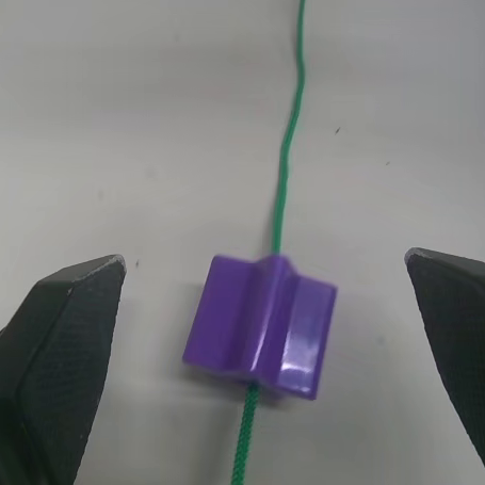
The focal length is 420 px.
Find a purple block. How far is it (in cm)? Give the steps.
Pixel: (260, 329)
Opposite edges: (200, 300), (326, 337)
Size in pixels = √((326 - 200)² + (337 - 300)²) = 131 px
Physical size ≈ 3.0 cm
Depth = focal length · physical size / size in pixels = 420 · 3.0 / 131 = 9.6 cm
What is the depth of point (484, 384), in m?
0.071
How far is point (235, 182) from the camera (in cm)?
13.7
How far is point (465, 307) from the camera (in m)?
0.076
